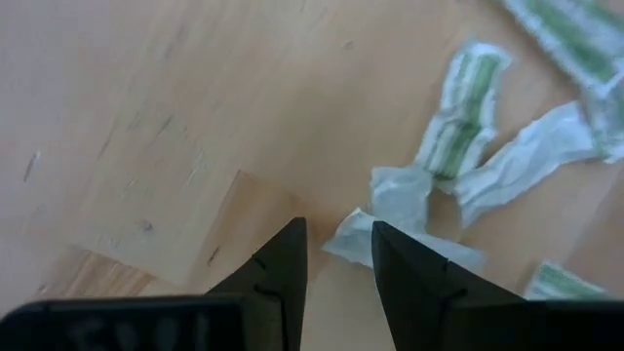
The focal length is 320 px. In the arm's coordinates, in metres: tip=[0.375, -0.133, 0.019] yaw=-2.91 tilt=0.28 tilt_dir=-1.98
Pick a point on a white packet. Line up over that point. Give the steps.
White packet: at (366, 239)
Where the gripper would land: (340, 229)
Gap right in the picture ≈ 0.009 m
Gap up in the picture ≈ -0.004 m
Picture right, in the arm's axes = (cos(yaw), sin(yaw)) = (cos(-2.91), sin(-2.91)) = (-0.973, -0.230)
Picture up, in the arm's axes = (-sin(yaw), cos(yaw)) = (0.230, -0.973)
Move = gap right · picture right + gap up · picture up = 0.009 · (-0.973, -0.230) + (-0.004) · (0.230, -0.973) = (-0.010, 0.002) m
New position = tip + move = (0.375, -0.133) + (-0.010, 0.002) = (0.365, -0.131) m
Length of the move = √((-0.010)² + 0.002²) = 0.010 m
Lined up before moving (within 0.02 m)? 0.010 < 0.02, so yes
